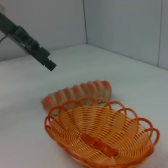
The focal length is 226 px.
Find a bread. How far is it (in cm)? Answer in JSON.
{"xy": [76, 93], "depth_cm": 43.5}
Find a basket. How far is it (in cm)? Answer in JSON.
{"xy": [125, 131], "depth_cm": 34.7}
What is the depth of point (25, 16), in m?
0.802
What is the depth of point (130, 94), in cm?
50.1
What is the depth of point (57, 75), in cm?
64.6
